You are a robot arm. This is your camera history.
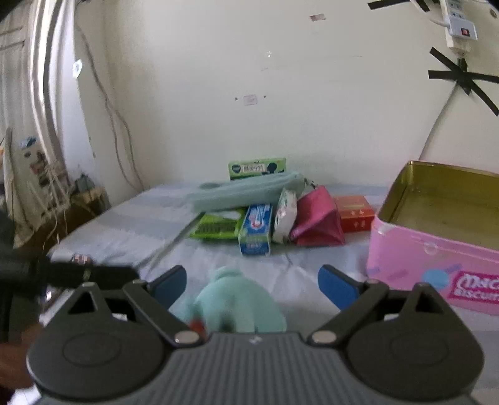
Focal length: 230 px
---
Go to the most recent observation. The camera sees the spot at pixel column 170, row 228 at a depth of 19 in.
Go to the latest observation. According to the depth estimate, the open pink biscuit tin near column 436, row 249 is 7 in from the camera.
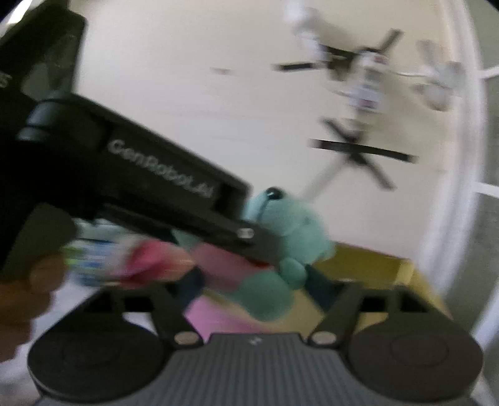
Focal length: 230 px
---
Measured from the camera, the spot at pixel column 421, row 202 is 18 in away.
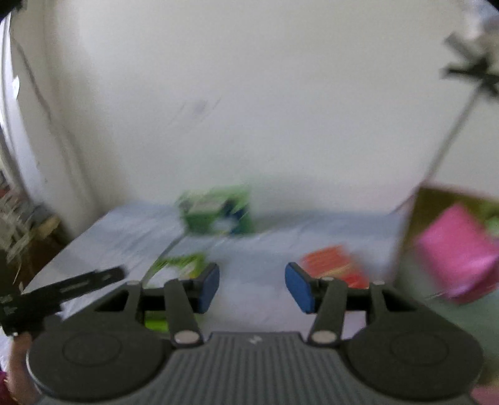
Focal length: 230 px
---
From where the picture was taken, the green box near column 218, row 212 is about 14 in away.
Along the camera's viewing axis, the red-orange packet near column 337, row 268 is 10 in out.
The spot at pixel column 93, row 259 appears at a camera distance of 15 in.
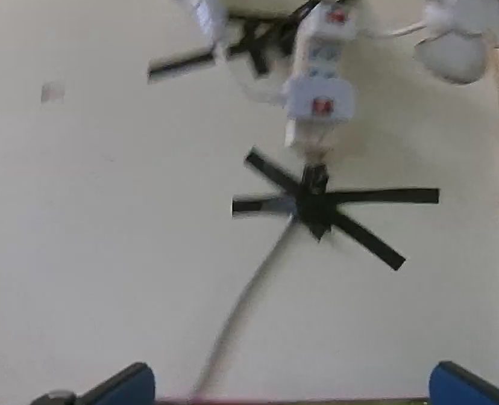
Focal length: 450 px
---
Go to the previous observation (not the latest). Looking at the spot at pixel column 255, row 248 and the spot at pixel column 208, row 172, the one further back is the spot at pixel column 208, row 172.
